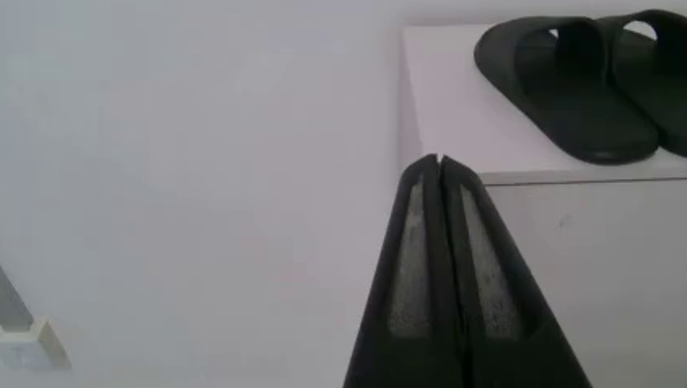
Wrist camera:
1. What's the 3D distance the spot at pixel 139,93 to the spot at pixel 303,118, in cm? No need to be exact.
20 cm
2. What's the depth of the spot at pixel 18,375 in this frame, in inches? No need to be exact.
38 in
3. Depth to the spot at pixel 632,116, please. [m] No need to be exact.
0.38 m
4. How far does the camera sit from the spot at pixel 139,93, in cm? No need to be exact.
66 cm
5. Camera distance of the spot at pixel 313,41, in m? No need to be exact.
0.62 m
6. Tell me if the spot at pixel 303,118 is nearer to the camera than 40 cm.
no
